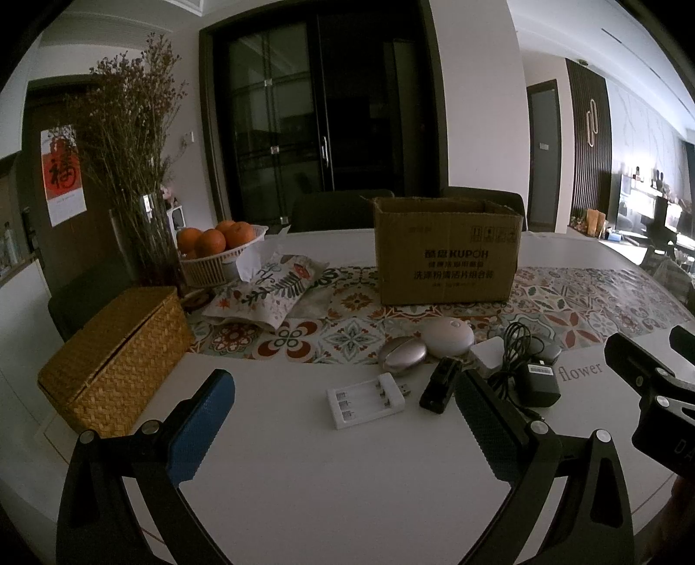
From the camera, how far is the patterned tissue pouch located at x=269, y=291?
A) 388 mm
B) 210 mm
A
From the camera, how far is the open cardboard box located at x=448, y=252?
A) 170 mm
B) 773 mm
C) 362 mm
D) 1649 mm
C
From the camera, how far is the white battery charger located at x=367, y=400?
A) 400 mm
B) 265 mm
B
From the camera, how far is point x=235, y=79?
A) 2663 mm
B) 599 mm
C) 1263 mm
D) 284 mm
C
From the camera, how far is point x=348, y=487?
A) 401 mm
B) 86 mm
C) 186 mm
C
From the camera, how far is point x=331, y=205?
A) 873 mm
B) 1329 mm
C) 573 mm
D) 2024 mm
A
